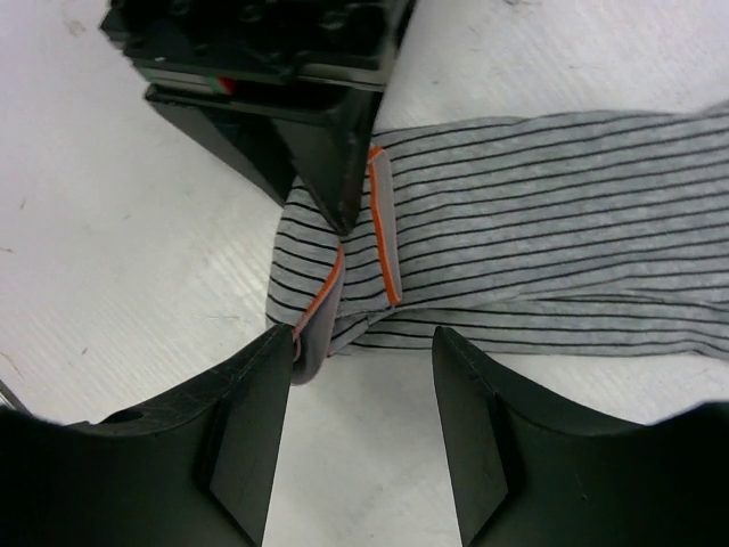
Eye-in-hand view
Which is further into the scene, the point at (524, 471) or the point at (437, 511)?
Between the point at (524, 471) and the point at (437, 511), the one lying at greater depth is the point at (437, 511).
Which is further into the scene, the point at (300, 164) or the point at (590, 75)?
Between the point at (300, 164) and the point at (590, 75), the one lying at greater depth is the point at (590, 75).
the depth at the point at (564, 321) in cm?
The point at (564, 321) appears at a camera distance of 19.7 centimetres.
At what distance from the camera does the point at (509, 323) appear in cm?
The point at (509, 323) lies at roughly 19.8 centimetres from the camera.
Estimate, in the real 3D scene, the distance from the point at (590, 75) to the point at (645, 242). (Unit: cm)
The distance from the point at (590, 75) to the point at (645, 242) is 7.5 centimetres.
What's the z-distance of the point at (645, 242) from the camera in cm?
Looking through the camera, the point at (645, 242) is about 19.2 centimetres away.
